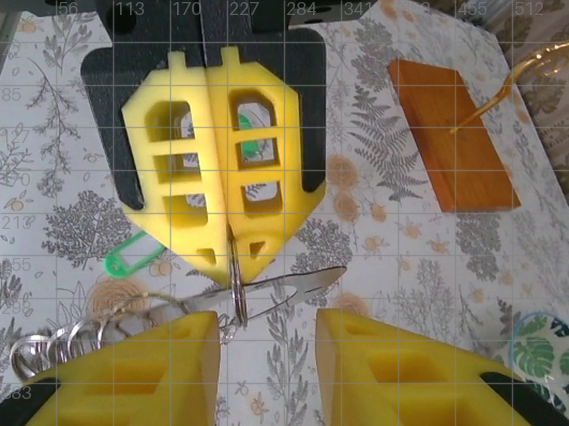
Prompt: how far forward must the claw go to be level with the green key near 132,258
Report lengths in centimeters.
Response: 18.4

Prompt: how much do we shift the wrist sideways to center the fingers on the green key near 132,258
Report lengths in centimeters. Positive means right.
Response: -9.7

